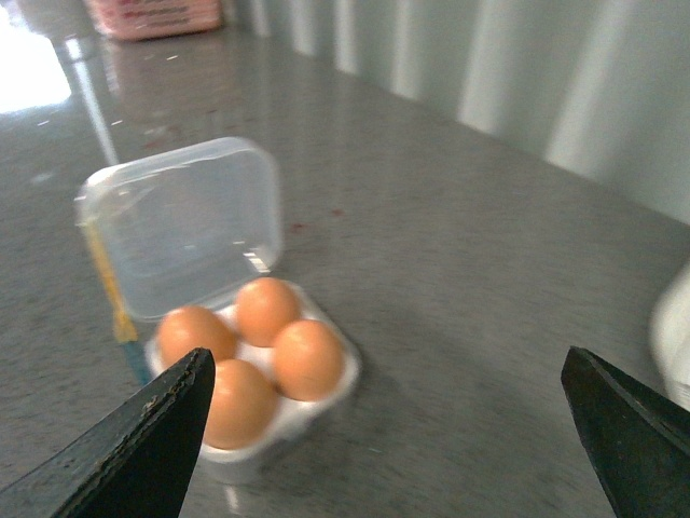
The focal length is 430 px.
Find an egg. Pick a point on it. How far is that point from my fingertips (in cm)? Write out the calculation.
Where the fingertips would meet: at (379, 361), depth: about 10.0 cm
Egg: at (307, 350), depth: about 22.7 cm
Forward = object depth - fingertip depth = 22.7 - 10.0 = 12.7 cm
Right of the fingertips: about -2.8 cm
Down from the fingertips: about 2.3 cm
Total distance = sqrt(forward^2 + right^2 + down^2) = sqrt(12.7^2 + (-2.8)^2 + 2.3^2) = 13.2 cm
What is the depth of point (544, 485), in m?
0.23
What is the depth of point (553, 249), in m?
0.40
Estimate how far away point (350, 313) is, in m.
0.33
